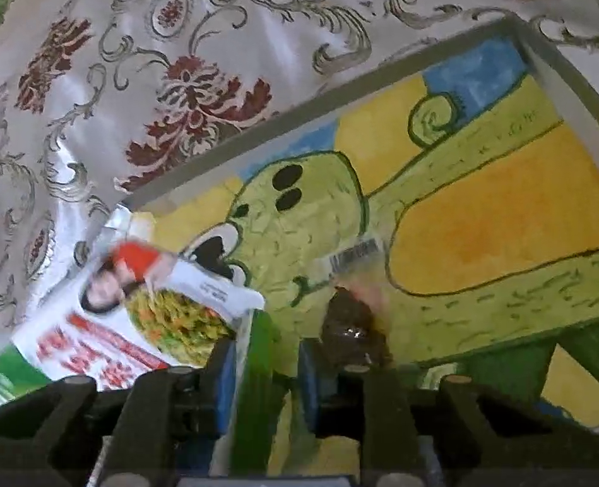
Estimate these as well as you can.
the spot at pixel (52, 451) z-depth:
5.9 centimetres
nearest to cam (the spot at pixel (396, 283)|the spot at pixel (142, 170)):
the spot at pixel (396, 283)
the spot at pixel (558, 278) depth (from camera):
16.9 centimetres
